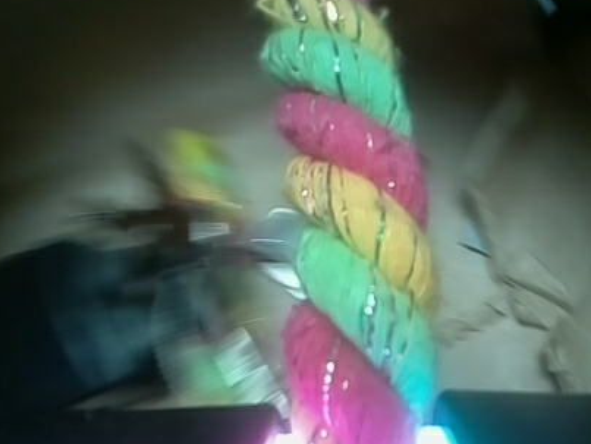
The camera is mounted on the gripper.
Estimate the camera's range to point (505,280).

I'd estimate 130 millimetres.

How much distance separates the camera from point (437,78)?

Its depth is about 143 millimetres.

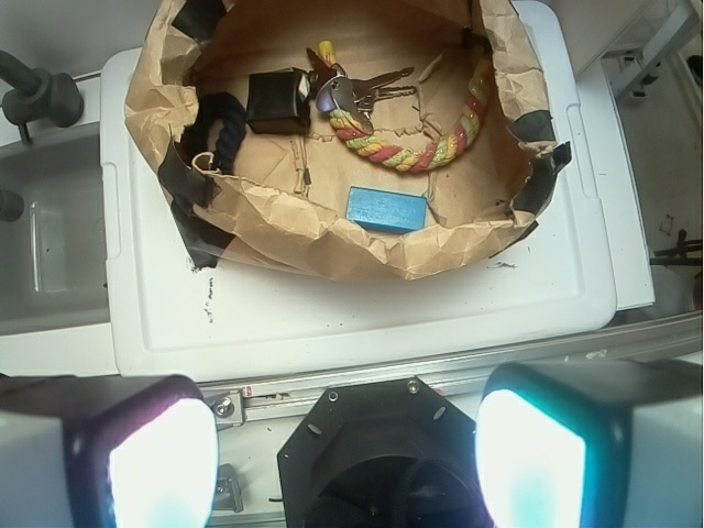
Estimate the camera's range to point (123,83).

I'd estimate 308 millimetres.

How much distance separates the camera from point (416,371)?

Its depth is about 289 millimetres.

